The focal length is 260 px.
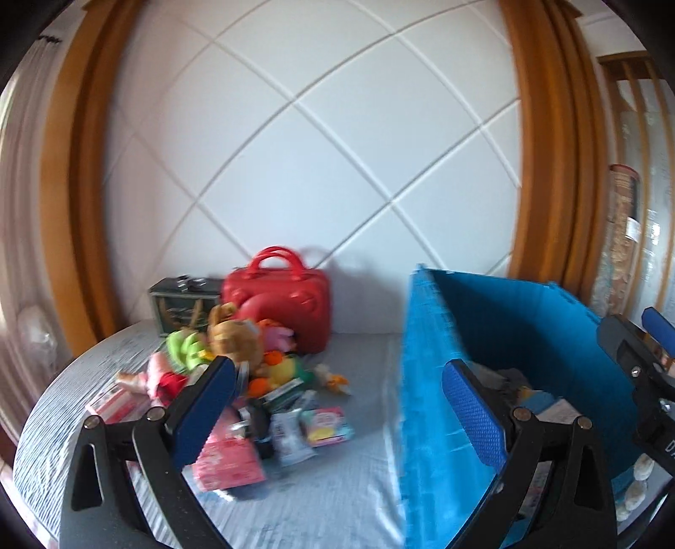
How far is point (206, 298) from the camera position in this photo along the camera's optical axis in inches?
26.68

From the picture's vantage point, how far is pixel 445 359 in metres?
0.263

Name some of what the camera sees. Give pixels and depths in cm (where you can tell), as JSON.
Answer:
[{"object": "white padded wall panel", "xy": [312, 139], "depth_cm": 64.9}, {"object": "blue bin", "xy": [426, 405]}]

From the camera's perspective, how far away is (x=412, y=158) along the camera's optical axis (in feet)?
2.201

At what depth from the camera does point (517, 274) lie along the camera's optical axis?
685 mm

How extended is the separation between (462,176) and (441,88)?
298mm

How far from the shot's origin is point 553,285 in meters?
0.497

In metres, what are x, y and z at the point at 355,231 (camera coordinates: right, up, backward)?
(0.056, 0.158, -0.746)

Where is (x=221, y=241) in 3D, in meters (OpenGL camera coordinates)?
(-0.358, 0.135, -0.743)

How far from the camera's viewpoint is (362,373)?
658mm

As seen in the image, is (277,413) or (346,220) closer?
(277,413)

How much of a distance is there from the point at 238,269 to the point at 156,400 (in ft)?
1.342

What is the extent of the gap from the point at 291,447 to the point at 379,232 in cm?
60.6

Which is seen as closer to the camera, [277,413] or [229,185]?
[277,413]

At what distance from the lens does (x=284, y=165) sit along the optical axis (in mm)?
674

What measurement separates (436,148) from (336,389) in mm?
722

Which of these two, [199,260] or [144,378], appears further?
[199,260]

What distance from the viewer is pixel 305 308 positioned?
645mm
